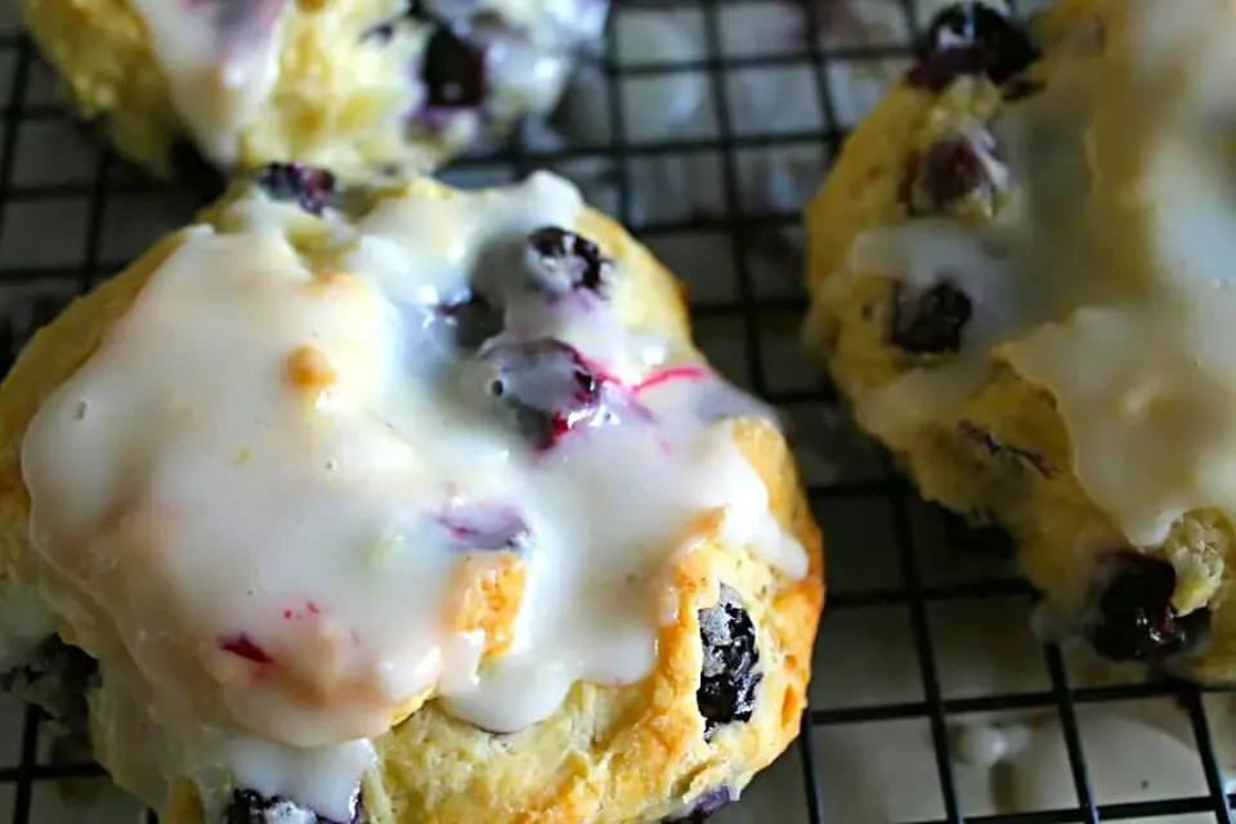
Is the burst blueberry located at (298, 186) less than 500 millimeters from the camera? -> yep
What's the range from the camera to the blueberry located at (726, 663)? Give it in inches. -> About 8.6 inches from the camera.
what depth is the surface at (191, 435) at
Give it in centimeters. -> I'd say 21.3 centimeters.
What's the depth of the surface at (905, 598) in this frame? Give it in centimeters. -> Close to 24.6 centimeters.
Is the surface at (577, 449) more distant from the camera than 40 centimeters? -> nope
